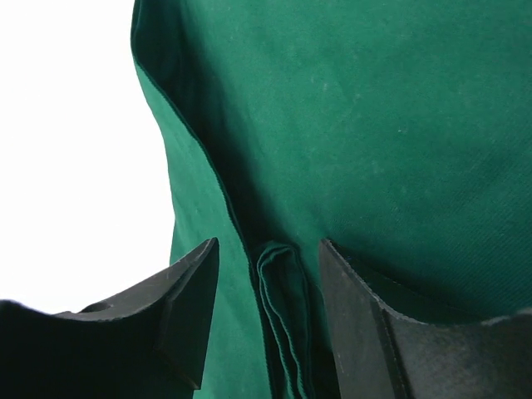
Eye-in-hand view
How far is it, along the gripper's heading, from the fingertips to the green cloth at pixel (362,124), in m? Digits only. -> 0.017
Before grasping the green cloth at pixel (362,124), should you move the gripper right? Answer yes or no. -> Yes.
